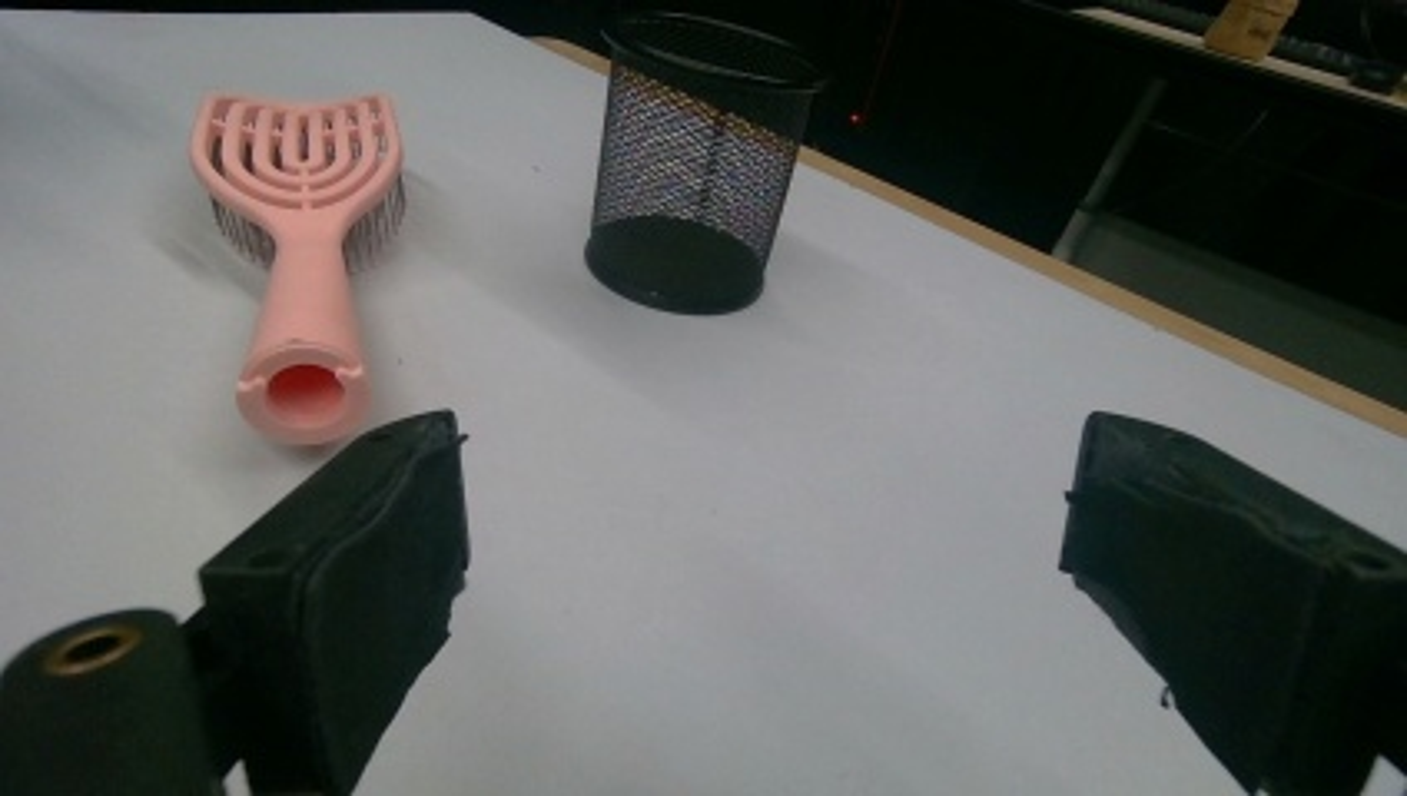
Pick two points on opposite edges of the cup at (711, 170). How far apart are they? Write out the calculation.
True size ≈ 7.5 cm
Opposite edges: (601, 143), (785, 189)
Size in the image = √((785 − 601)² + (189 − 143)²) = 190 px
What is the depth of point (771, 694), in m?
0.173
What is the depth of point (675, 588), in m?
0.192
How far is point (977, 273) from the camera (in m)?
0.404
